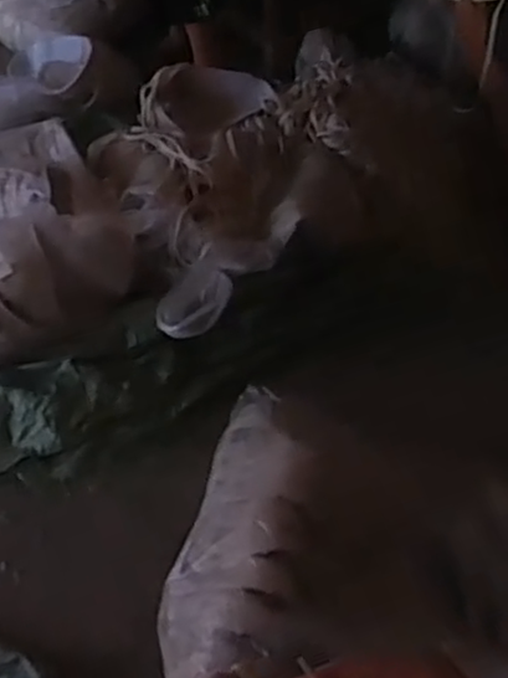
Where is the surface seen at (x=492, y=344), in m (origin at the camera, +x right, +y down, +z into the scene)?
(0.343, 0.006, 1.179)

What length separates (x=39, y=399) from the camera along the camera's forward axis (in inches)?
45.74

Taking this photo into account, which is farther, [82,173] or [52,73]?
[52,73]

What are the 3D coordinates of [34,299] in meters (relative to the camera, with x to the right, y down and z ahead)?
(-0.310, -0.056, 1.140)

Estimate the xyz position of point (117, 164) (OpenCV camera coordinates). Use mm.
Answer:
(-240, -305, 1395)

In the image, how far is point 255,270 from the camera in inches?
49.24

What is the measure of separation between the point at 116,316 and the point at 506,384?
58.7 cm

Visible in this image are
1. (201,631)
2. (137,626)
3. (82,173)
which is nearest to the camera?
(201,631)

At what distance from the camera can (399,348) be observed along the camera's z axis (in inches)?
49.00

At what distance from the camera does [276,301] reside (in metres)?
1.29

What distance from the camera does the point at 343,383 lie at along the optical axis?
1259 mm

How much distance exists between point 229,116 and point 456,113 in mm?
434

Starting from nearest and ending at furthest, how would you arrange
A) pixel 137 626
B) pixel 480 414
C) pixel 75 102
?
pixel 137 626
pixel 480 414
pixel 75 102

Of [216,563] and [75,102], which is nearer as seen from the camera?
[216,563]

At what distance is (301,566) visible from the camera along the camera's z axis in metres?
0.84

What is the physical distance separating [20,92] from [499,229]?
1.08m

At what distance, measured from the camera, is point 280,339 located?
1.29m

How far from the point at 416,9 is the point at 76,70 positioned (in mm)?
824

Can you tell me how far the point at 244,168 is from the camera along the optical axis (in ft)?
4.43

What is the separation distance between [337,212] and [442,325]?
0.26 meters

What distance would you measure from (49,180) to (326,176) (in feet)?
1.54

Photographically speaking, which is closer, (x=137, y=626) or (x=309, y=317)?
(x=137, y=626)

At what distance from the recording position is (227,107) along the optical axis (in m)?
1.42
